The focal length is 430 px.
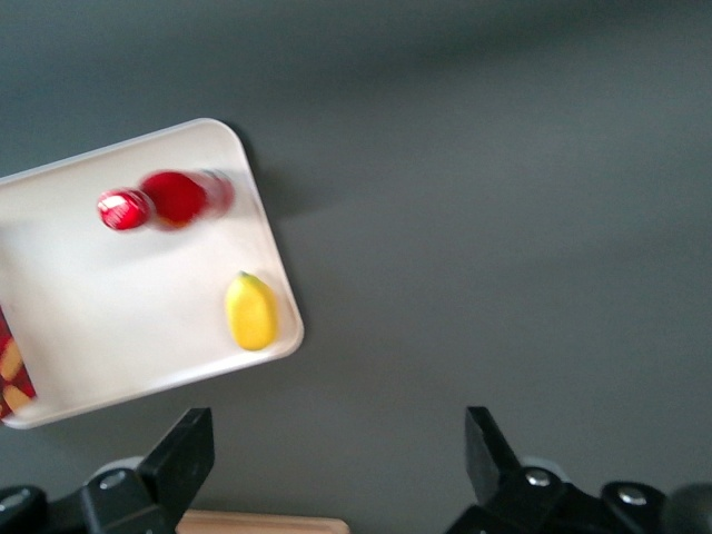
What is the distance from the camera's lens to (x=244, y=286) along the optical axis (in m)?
0.44

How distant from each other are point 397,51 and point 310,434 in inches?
17.27

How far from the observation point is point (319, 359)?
49.6cm

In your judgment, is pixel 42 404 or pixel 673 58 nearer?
pixel 673 58

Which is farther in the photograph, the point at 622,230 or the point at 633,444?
the point at 633,444

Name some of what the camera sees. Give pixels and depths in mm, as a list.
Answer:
- tray (100, 312): 471 mm

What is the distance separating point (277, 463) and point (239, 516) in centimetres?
8.7

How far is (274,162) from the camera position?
0.45 metres

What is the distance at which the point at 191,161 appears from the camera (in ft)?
1.45

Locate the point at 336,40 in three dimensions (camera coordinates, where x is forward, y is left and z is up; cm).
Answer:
(42.5, 2.4, 22.7)

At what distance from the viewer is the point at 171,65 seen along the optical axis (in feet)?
1.39

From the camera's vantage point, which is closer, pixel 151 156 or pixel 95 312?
pixel 151 156

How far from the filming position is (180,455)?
11.9cm

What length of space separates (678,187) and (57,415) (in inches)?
29.62

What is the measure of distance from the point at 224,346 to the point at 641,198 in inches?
19.51

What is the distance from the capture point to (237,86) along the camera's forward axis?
43.0 cm

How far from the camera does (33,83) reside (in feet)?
1.38

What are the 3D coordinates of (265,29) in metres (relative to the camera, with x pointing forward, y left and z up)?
(0.420, 0.095, 0.236)
